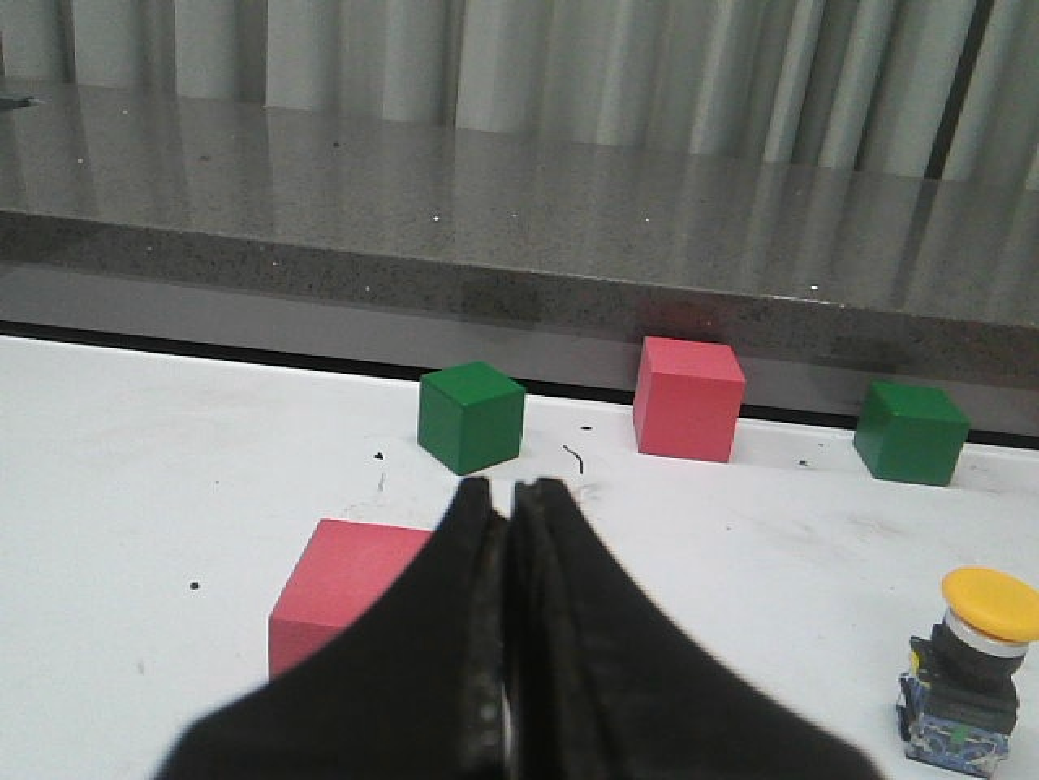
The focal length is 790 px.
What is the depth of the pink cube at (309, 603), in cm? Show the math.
True span ≈ 6.3 cm
Edge pixels: (268, 651), (381, 523)
Span in the image = √((381 - 268)² + (651 - 523)²) = 171 px
Distance from the camera = focal length × true span / span in the image = 790 × 6.3 / 171 = 29.1 cm
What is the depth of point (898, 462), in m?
0.52
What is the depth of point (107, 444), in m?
0.48
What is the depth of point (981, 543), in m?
0.47
